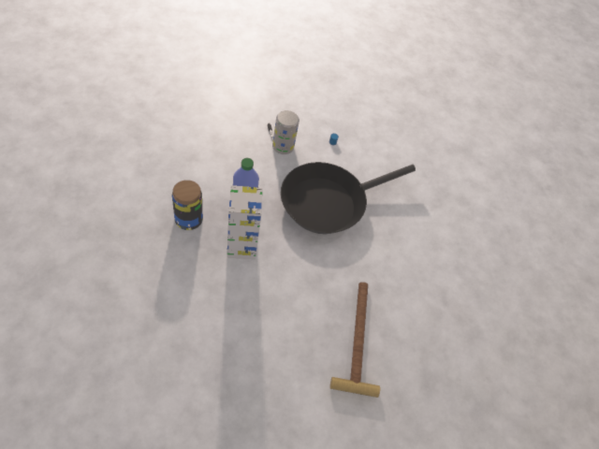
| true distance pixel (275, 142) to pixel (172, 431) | 0.82 m |
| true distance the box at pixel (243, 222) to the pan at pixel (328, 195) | 0.36 m |
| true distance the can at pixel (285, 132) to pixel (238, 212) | 0.39 m |
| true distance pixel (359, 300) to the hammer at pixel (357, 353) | 0.14 m |
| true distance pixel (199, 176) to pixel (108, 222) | 0.28 m |
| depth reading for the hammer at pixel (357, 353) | 1.21 m |
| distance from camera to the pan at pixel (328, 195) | 1.48 m |
